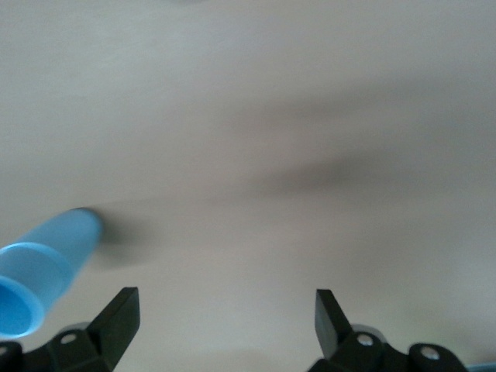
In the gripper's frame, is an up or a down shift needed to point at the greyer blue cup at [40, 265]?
down

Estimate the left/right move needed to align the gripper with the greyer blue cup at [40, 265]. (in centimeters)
19.9 cm left

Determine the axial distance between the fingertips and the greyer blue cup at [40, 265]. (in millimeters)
134 mm

